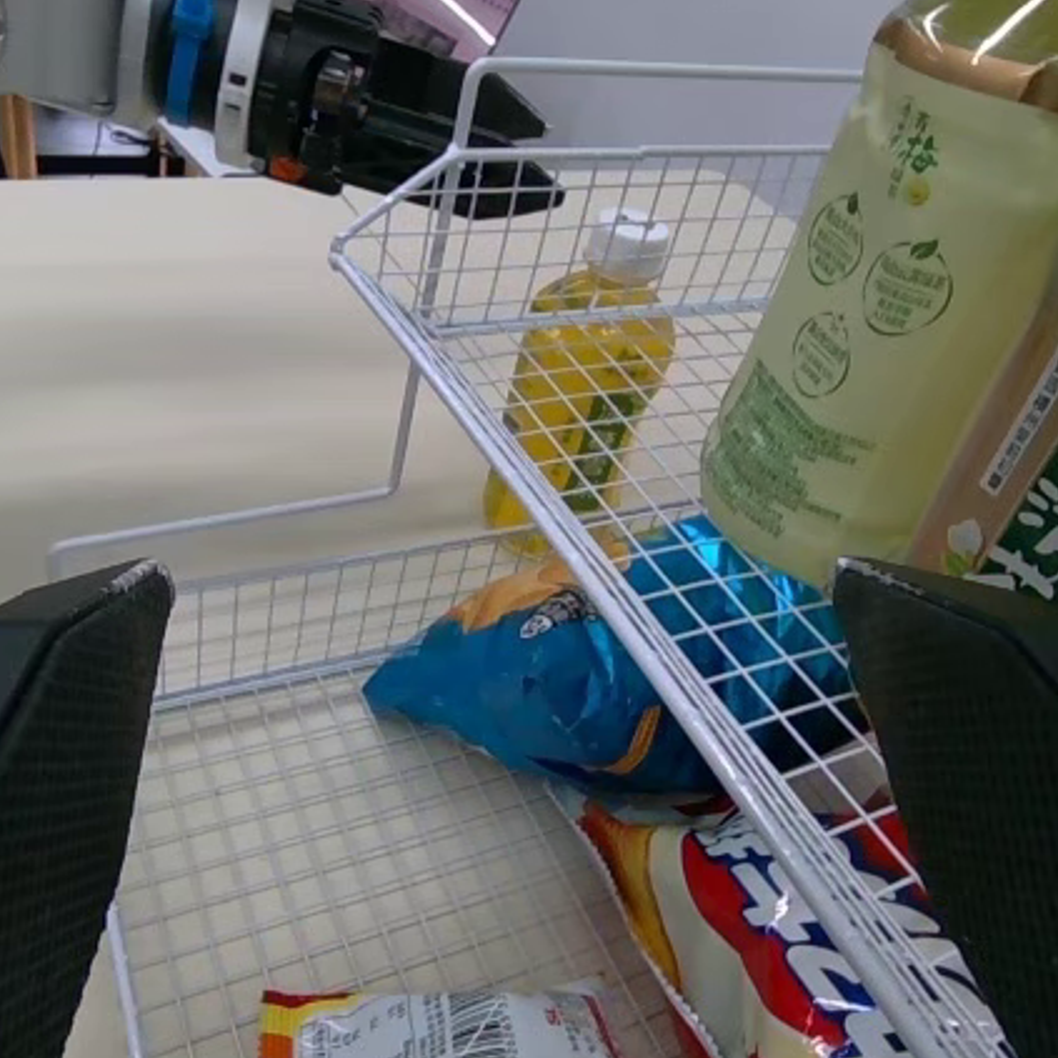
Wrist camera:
- Give me the width of the white cap at (631, 246), please.
- 0.030 metres or so.
- Range to the yellow bottle at (586, 381)?
- Its depth is about 0.372 metres.
- Depth to the white cap at (631, 246), please.
- Maybe 0.358 metres.
